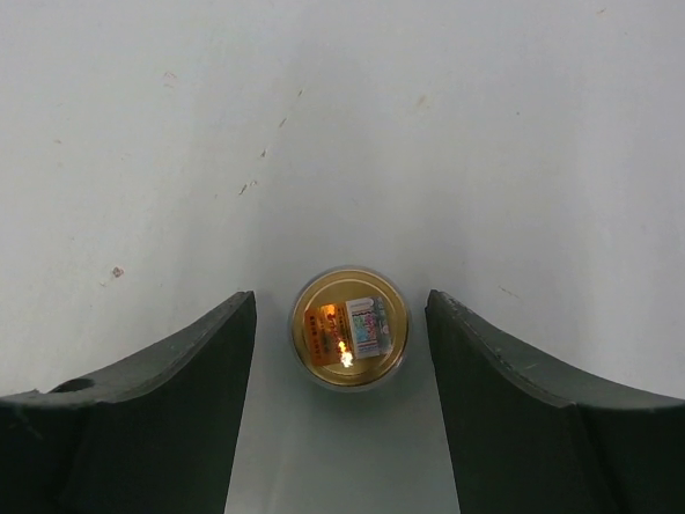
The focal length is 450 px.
Input: depth of the spot at pixel (459, 213)
a) 16 centimeters
b) 8 centimeters
c) 34 centimeters
Output: a)
Input: What's the camera depth reading for the small round gold cap near (350, 331)?
a) 28 centimeters
b) 15 centimeters
Output: b)
Input: The spot at pixel (171, 32) is how far from the camera?
a) 12 centimeters
b) 4 centimeters
c) 7 centimeters
d) 20 centimeters
Output: d)
Input: What's the depth to the spot at pixel (347, 22)?
a) 19 centimeters
b) 34 centimeters
c) 10 centimeters
d) 60 centimeters
Output: a)
Input: nearer the camera? the spot at pixel (146, 104) or the spot at pixel (657, 93)
a) the spot at pixel (146, 104)
b) the spot at pixel (657, 93)
Output: b)
Input: please estimate depth for the spot at pixel (367, 503)
a) 14 centimeters
b) 24 centimeters
Output: a)
Input: is the camera less than 30 centimeters away from the spot at pixel (645, 298)
a) Yes
b) No
Output: a)
